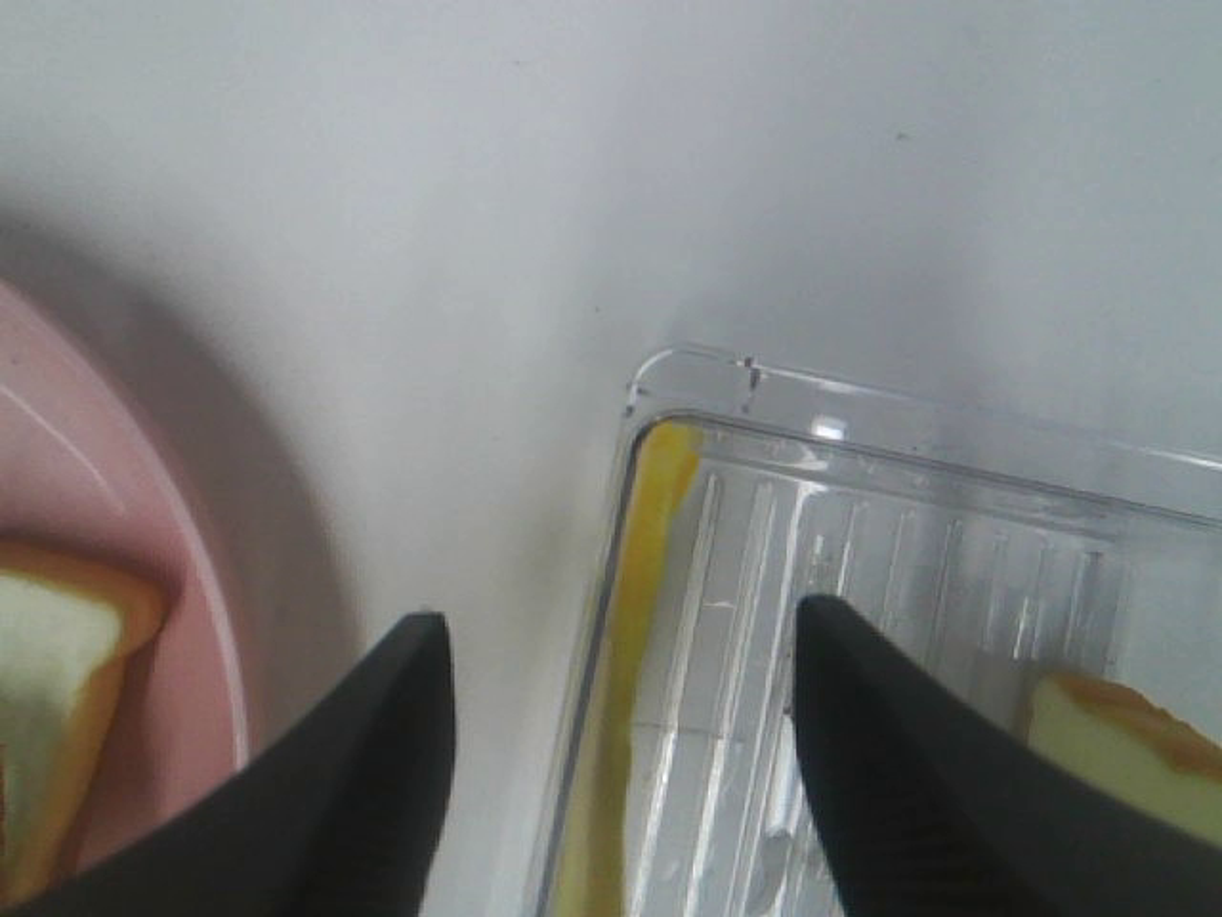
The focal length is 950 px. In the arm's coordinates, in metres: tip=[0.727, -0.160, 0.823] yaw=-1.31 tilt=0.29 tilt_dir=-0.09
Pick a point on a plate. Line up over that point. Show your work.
Plate: at (90, 486)
Where the gripper would land: (562, 530)
Offset right in the picture ~ -0.090 m
Offset up in the picture ~ 0.013 m
Picture right, in the arm's axes = (cos(yaw), sin(yaw)) = (cos(-1.31), sin(-1.31)) = (0.258, -0.966)
Picture up, in the arm's axes = (-sin(yaw), cos(yaw)) = (0.966, 0.258)
Move = offset right * picture right + offset up * picture up = -0.090 * (0.258, -0.966) + 0.013 * (0.966, 0.258) = (-0.011, 0.090) m
New position = tip + move = (0.727, -0.160) + (-0.011, 0.090) = (0.716, -0.070) m
Distance to move = sqrt((-0.011)**2 + 0.090**2) = 0.091 m
Lined up to begin with (within 0.02 m)? 0.091 >= 0.02, so no
